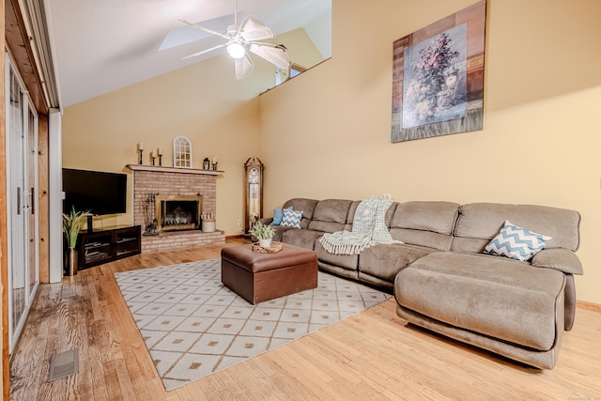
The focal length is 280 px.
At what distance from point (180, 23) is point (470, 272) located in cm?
378

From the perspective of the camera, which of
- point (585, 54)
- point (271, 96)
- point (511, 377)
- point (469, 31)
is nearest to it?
point (511, 377)

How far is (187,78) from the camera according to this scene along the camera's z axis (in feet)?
18.0

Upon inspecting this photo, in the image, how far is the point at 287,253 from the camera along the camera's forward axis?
276cm

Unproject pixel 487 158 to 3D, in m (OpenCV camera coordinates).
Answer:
(2.05, -0.46, 3.07)

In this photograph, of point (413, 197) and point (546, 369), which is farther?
point (413, 197)

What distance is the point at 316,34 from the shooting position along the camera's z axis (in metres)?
7.10

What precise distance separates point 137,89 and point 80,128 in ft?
3.73

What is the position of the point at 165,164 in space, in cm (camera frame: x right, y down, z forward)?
(-253, -67, 527)

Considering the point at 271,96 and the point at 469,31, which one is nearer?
the point at 469,31

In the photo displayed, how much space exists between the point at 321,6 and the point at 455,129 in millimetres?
4575

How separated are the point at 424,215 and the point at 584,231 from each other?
1331mm

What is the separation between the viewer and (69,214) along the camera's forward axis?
151 inches

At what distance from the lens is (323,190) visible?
505cm

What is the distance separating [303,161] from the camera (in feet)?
17.8

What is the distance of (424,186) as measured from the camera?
11.8 feet

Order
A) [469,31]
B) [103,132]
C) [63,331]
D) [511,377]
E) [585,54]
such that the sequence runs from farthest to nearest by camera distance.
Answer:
[103,132], [469,31], [585,54], [63,331], [511,377]

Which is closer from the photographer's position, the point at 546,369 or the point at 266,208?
the point at 546,369

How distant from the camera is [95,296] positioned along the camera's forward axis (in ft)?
8.93

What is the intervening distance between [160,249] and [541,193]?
5.22 m

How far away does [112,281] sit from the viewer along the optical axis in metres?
3.18

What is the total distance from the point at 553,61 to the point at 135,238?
18.6 ft

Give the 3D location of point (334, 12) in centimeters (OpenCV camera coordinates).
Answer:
(59, -323, 483)
